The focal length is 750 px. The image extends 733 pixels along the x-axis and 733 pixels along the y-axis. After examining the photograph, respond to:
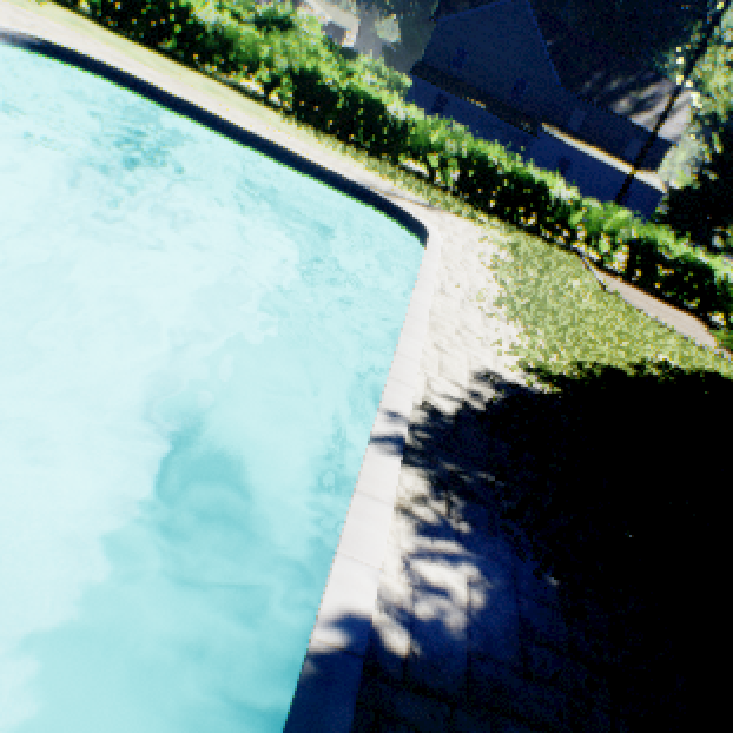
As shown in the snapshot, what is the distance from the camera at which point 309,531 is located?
921cm

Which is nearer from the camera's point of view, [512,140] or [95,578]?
[95,578]

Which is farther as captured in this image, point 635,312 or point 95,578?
point 635,312

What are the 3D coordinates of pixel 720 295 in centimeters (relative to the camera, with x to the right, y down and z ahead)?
(1252, -245, 2566)

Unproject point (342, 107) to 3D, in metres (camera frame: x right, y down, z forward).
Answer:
(-0.62, -8.35, 25.36)

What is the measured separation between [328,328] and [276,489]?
8156 millimetres

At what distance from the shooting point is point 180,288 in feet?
51.8

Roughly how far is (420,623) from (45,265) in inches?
455

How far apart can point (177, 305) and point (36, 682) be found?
9765 mm

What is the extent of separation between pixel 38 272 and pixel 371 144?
14.7m

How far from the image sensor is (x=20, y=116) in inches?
716

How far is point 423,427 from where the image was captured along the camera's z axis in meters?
7.14

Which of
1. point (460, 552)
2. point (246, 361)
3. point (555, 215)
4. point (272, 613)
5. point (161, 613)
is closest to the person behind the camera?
point (460, 552)

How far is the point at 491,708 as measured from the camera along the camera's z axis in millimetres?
4039

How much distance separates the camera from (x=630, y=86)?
59539 millimetres

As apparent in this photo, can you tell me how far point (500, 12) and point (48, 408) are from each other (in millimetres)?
56081

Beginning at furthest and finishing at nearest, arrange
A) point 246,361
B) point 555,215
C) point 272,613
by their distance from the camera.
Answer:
point 555,215 → point 246,361 → point 272,613

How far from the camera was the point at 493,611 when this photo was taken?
488cm

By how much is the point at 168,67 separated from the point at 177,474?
1713cm

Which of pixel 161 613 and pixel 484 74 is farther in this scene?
pixel 484 74

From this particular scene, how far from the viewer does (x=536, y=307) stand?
45.9ft

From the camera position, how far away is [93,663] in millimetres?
6118

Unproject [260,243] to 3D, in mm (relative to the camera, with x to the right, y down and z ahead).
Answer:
(-2547, -3006, 19515)
